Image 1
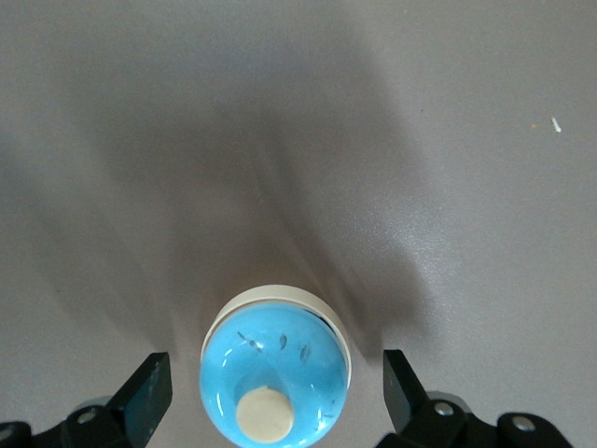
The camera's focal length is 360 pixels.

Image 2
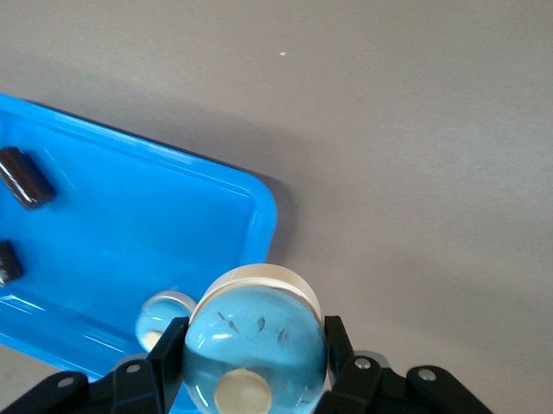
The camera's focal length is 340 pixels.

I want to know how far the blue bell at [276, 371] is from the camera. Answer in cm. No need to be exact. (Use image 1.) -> 12 centimeters.
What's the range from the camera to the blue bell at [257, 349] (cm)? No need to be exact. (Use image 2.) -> 11 centimeters.
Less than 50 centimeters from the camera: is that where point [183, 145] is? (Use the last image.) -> Yes.
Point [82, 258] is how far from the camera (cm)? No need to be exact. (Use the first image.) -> 16 centimeters.
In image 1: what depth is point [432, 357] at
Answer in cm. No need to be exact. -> 16 centimeters.
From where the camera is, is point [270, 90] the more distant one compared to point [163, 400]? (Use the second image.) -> Yes.
